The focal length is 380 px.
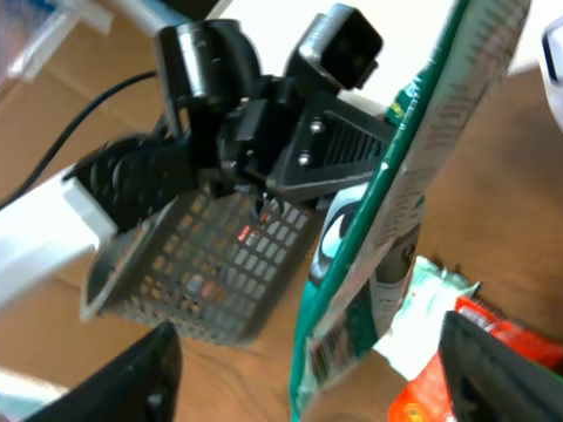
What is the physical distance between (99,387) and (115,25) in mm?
1164

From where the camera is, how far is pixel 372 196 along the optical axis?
0.133m

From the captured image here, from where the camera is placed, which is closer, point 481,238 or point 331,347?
point 331,347

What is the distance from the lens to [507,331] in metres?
0.345

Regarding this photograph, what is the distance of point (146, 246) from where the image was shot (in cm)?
55.2

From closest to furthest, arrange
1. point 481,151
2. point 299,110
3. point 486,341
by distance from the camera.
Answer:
point 486,341 < point 299,110 < point 481,151

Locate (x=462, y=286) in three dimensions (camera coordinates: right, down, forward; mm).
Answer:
(203, 85, 415)

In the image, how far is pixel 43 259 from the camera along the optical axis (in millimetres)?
263

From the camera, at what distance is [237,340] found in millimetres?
684

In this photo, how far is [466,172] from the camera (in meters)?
0.521

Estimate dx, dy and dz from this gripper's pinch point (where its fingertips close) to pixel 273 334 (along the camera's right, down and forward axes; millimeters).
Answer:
(-17, 181, 570)

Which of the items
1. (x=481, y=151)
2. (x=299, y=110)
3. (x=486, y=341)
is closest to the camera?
(x=486, y=341)

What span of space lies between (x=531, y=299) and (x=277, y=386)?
0.383 metres

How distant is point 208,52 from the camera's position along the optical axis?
27.4 centimetres

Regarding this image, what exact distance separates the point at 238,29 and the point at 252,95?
8.4cm

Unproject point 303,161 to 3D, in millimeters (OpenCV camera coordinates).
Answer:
(13, -28, 218)

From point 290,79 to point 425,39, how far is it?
46.6 cm

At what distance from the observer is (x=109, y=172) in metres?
0.260

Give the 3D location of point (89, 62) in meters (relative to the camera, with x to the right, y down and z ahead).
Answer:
(-0.499, -0.388, 1.013)

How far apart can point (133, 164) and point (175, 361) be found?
0.201 metres

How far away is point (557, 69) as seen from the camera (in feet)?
1.329

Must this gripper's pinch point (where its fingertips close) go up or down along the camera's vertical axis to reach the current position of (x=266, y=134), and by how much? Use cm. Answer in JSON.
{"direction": "up", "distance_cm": 8.0}

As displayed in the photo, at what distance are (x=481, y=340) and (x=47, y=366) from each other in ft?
3.612

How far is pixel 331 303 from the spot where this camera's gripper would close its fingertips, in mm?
73

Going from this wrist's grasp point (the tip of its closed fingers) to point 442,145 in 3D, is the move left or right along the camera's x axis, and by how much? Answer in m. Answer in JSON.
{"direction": "right", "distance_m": 0.058}

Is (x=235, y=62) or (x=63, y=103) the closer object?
(x=235, y=62)

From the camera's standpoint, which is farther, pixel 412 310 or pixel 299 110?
pixel 412 310
